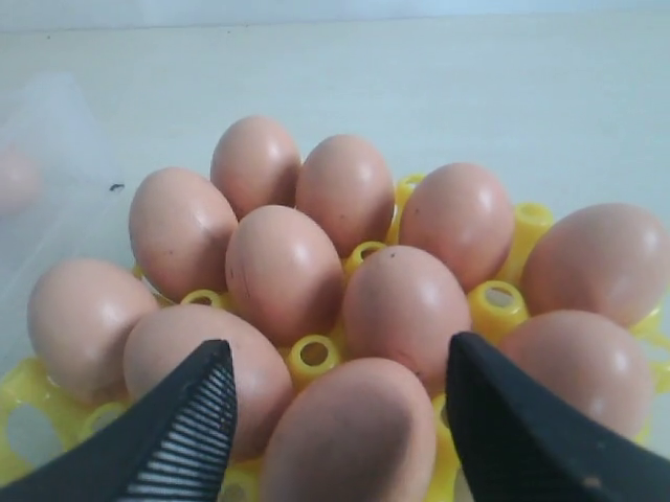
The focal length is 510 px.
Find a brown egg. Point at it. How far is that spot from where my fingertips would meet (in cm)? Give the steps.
Where the fingertips would meet: at (340, 375), depth ~ 12.0 cm
Brown egg: at (352, 446), depth ~ 12.6 cm
Ahead = object depth - fingertip depth = 12.6 - 12.0 = 0.6 cm
Right of the fingertips ~ 0.3 cm
Down from the fingertips ~ 1.9 cm
Distance = sqrt(ahead**2 + right**2 + down**2) = sqrt(0.6**2 + 0.3**2 + 1.9**2) = 2.0 cm
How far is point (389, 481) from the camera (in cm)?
12.4
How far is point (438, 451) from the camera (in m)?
0.14
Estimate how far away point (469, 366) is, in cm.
9.9
